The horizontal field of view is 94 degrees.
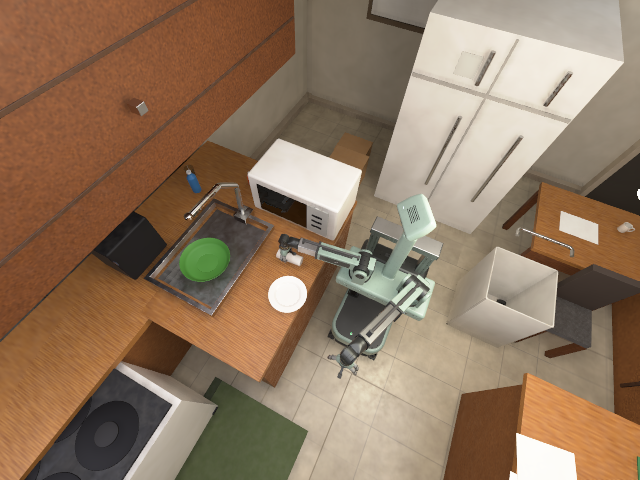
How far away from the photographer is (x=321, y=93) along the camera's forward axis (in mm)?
4505

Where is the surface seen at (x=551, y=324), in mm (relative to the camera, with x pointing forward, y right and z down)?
(2203, 1706, 623)

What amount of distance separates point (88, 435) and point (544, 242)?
137.21 inches

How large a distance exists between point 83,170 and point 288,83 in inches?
136.49

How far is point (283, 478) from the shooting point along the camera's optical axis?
2240 mm

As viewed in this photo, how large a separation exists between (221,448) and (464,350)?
224.1 cm

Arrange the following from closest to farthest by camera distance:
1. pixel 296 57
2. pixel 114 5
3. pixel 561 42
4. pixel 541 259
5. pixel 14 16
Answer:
1. pixel 14 16
2. pixel 114 5
3. pixel 561 42
4. pixel 541 259
5. pixel 296 57

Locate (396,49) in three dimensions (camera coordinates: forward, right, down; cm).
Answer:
(357.0, 91.3, -227.5)

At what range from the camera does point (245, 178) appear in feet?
8.323

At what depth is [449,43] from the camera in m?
2.109

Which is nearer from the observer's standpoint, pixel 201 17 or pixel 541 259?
pixel 201 17

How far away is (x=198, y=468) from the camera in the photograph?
225.0 cm

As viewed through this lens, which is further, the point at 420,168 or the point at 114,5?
the point at 420,168

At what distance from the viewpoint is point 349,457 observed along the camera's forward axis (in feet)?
7.666

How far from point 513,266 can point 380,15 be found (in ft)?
9.598

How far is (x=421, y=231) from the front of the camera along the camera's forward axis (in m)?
1.343

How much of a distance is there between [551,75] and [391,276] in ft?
5.631

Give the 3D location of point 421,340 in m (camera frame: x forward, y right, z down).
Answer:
(2.819, 0.957, 0.948)

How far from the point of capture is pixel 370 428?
2441mm

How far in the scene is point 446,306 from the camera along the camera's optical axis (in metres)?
3.001

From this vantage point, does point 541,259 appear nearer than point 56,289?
No

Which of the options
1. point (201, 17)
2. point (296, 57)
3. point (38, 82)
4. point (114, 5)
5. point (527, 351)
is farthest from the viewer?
point (296, 57)

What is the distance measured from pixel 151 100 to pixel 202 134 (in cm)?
36.2
